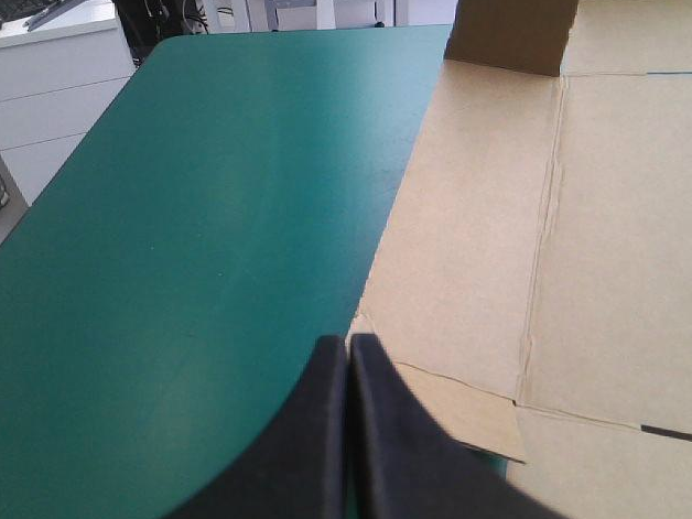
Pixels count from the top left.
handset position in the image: no handset in this image
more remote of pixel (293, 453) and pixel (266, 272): pixel (266, 272)
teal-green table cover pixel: (194, 215)
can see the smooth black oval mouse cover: no
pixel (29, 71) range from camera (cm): 139.6
